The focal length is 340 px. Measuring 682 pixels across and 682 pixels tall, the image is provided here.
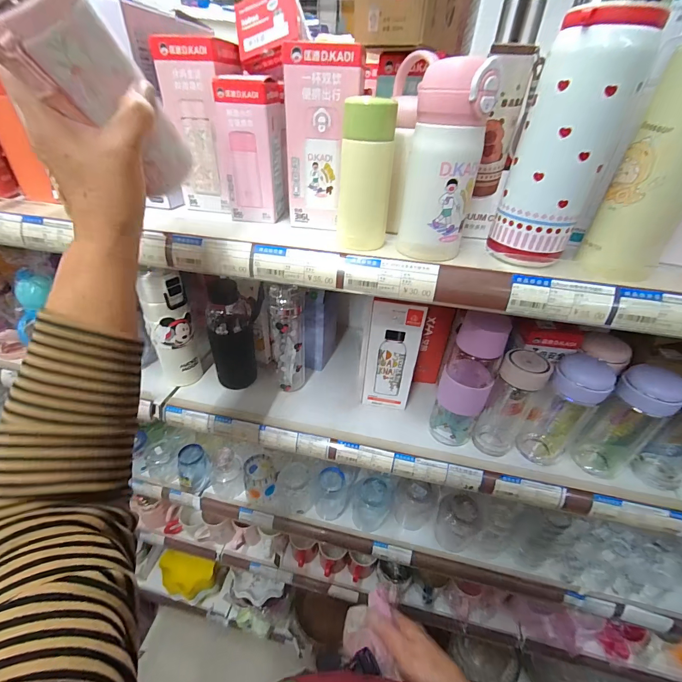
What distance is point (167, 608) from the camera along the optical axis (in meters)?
1.217

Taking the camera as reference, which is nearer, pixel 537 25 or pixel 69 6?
pixel 69 6

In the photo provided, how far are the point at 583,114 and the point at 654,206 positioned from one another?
0.334 feet

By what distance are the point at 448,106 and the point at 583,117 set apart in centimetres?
10.4

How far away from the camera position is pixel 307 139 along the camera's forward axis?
1.212 ft

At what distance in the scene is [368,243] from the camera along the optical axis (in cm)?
38.0

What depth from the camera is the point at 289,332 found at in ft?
1.796

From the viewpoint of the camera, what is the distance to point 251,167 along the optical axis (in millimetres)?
397

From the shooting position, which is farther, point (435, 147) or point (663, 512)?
point (663, 512)

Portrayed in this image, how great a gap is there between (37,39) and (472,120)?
30.2 centimetres

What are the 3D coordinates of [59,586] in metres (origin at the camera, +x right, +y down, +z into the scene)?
(-0.168, 0.147, 0.195)

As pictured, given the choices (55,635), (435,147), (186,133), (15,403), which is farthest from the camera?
(186,133)

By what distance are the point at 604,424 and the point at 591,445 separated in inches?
2.42

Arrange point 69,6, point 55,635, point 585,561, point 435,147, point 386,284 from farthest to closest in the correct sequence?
point 585,561 > point 386,284 > point 435,147 > point 69,6 > point 55,635

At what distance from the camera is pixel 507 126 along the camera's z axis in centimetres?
35.8

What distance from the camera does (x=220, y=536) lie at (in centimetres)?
92.1

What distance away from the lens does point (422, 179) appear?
0.324 m

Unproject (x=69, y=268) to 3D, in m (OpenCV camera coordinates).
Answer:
(-0.207, -0.054, 0.259)

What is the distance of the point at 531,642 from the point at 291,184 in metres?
1.158

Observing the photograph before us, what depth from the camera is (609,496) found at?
478 millimetres

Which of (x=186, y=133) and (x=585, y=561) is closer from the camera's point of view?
(x=186, y=133)

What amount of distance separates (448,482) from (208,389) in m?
0.434

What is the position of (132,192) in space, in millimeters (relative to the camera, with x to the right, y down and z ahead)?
(-160, -112, 264)
